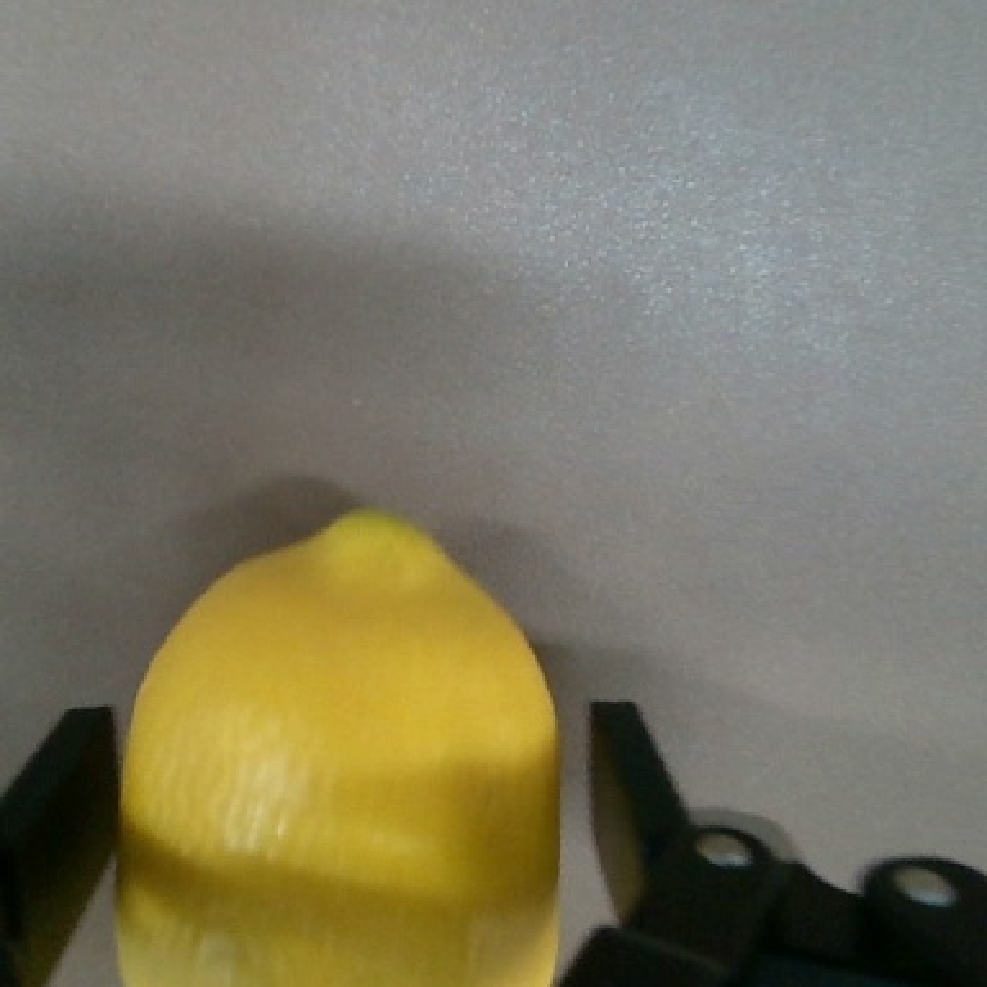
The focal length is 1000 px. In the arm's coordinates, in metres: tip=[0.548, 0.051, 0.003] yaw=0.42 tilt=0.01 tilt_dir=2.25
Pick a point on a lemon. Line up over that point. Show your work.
Lemon: pixel (343, 774)
Where the gripper would land: (352, 738)
Error right in the picture ~ 0.002 m
Error up in the picture ~ 0.016 m, ignoring height (the point only appears below the landing spot because of the viewpoint)
Picture right, in the arm's axes = (cos(yaw), sin(yaw)) = (cos(0.42), sin(0.42)) = (0.913, 0.408)
Picture up, in the arm's axes = (-sin(yaw), cos(yaw)) = (-0.408, 0.913)
Move = error right * picture right + error up * picture up = 0.002 * (0.913, 0.408) + 0.016 * (-0.408, 0.913) = (-0.005, 0.015) m
Goal = tip + move = (0.548, 0.051) + (-0.005, 0.015) = (0.543, 0.066) m
Length of the move = sqrt((-0.005)**2 + 0.015**2) = 0.016 m
Lined up before the move (within 0.02 m)? 0.016 < 0.02, so yes
